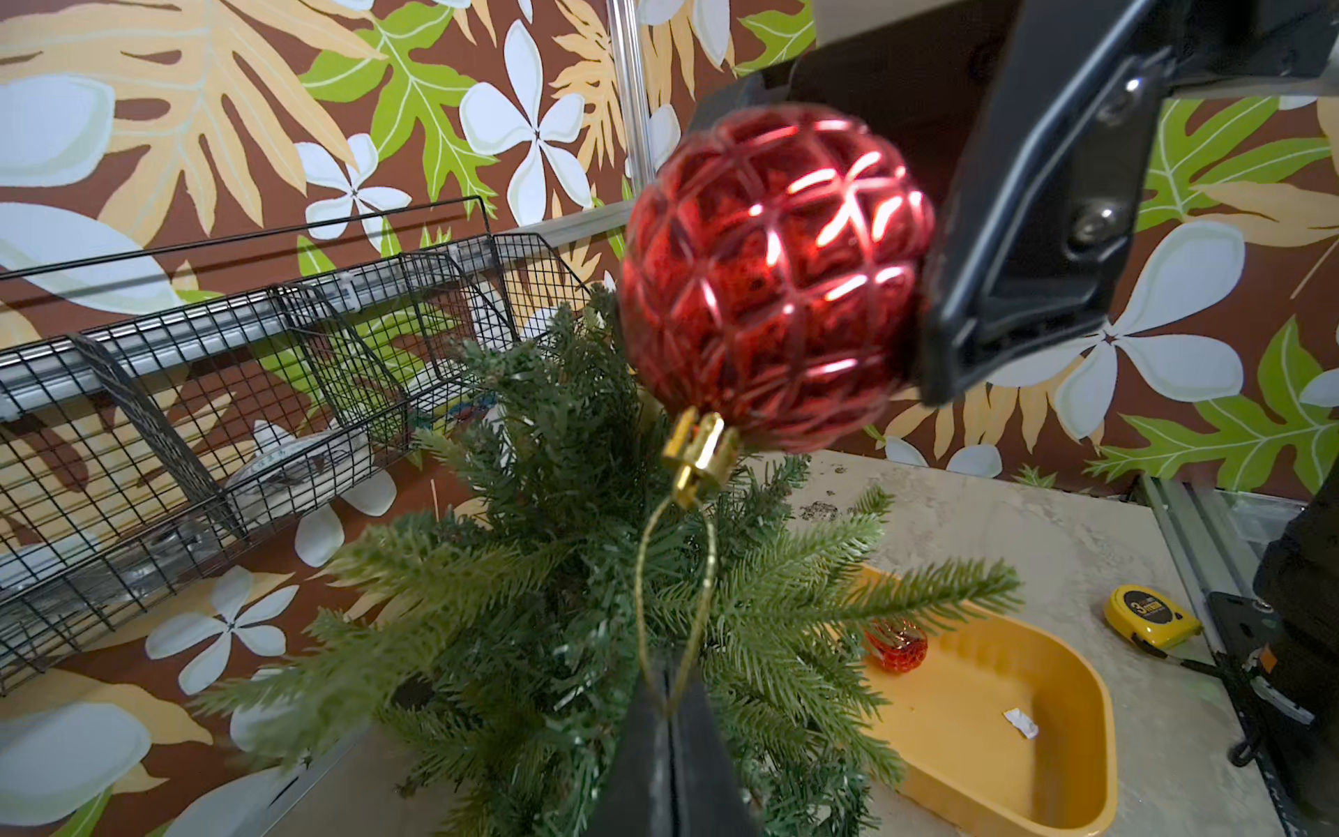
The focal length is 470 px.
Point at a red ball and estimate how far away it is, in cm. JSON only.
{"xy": [783, 219], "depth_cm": 6.1}
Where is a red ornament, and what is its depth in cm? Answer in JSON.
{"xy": [899, 655], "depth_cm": 42.8}
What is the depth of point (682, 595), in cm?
21.5
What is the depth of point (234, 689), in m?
0.133
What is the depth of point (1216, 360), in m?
0.543
